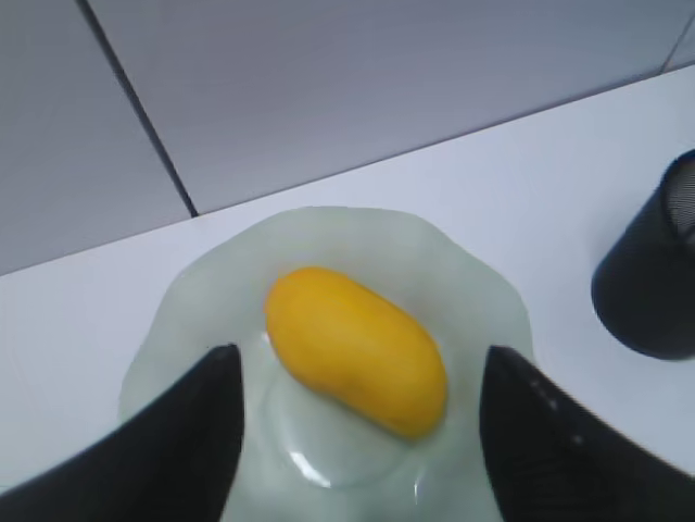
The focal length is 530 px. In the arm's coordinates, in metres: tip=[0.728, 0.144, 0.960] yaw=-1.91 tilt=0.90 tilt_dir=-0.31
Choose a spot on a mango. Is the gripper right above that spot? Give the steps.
Mango: at (357, 351)
Spot straight below the gripper: (362, 481)
Error right in the image ≈ -0.002 m
Error up in the image ≈ 0.050 m
Image right, in the arm's axes = (cos(yaw), sin(yaw)) = (cos(-1.91), sin(-1.91)) = (-0.333, -0.943)
Image up, in the arm's axes = (-sin(yaw), cos(yaw)) = (0.943, -0.333)
Move = error right * image right + error up * image up = -0.002 * (-0.333, -0.943) + 0.050 * (0.943, -0.333) = (0.048, -0.015) m
New position = tip + move = (0.728, 0.144) + (0.048, -0.015) = (0.776, 0.129) m
Distance to move = sqrt(0.048^2 + (-0.015)^2) = 0.050 m
Lined up (within 0.02 m)? 0.050 >= 0.02, so no
